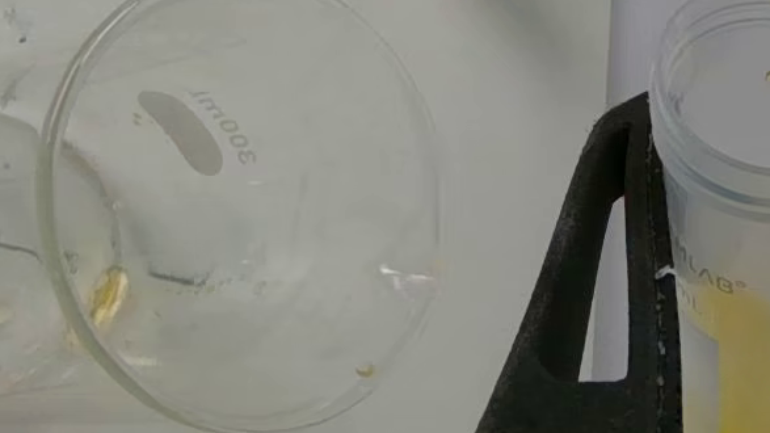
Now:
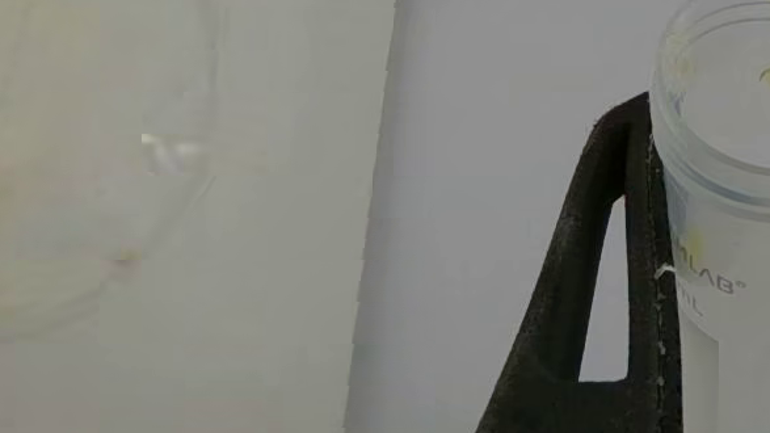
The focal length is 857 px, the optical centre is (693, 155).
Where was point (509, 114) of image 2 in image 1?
hidden
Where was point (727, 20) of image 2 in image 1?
moved
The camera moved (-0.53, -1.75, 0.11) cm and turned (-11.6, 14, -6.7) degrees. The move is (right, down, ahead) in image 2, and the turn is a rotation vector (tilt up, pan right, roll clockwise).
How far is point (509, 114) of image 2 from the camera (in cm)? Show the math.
In image 1: hidden, so can't triangulate
Depth by eye ≈ 40.7 cm
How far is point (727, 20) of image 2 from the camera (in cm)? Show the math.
In image 1: it moved, so can't triangulate
Depth by eye ≈ 15.3 cm
